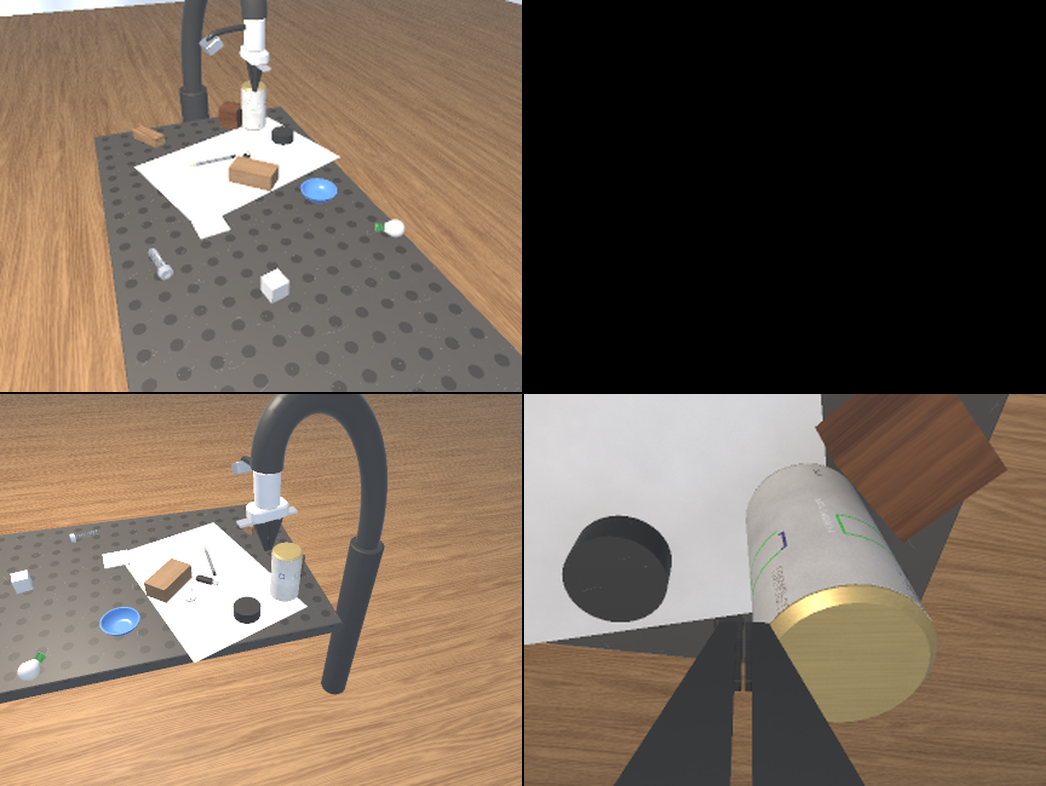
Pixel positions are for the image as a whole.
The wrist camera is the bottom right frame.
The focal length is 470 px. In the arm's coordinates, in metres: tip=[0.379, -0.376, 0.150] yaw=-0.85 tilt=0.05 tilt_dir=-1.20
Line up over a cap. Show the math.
Cap: pixel (618, 569)
Going straight down, the gripper lands at: (737, 485)
Gap right in the picture ≈ -0.067 m
Gap up in the picture ≈ -0.040 m
Picture right, in the arm's axes = (cos(yaw), sin(yaw)) = (cos(-0.85), sin(-0.85)) = (0.660, -0.751)
Picture up, in the arm's axes = (-sin(yaw), cos(yaw)) = (0.751, 0.660)
Move = gap right · picture right + gap up · picture up = -0.067 · (0.660, -0.751) + (-0.040) · (0.751, 0.660) = (-0.074, 0.024) m
New position = tip + move = (0.379, -0.376) + (-0.074, 0.024) = (0.305, -0.352) m
Length of the move = √((-0.074)² + 0.024²) = 0.078 m
Lined up to begin with (within 0.02 m)? 0.078 ≥ 0.02, so no
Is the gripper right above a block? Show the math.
Block: pixel (910, 446)
Going straight down, the gripper lands at: (737, 485)
Gap right in the picture ≈ 0.071 m
Gap up in the picture ≈ 0.041 m
Picture right, in the arm's axes = (cos(yaw), sin(yaw)) = (cos(-0.85), sin(-0.85)) = (0.660, -0.751)
Picture up, in the arm's axes = (-sin(yaw), cos(yaw)) = (0.751, 0.660)
Move = gap right · picture right + gap up · picture up = 0.071 · (0.660, -0.751) + 0.041 · (0.751, 0.660) = (0.078, -0.026) m
New position = tip + move = (0.379, -0.376) + (0.078, -0.026) = (0.457, -0.402) m
Length of the move = √(0.078² + (-0.026)²) = 0.082 m
Lined up (within 0.02 m)? 0.082 ≥ 0.02, so no
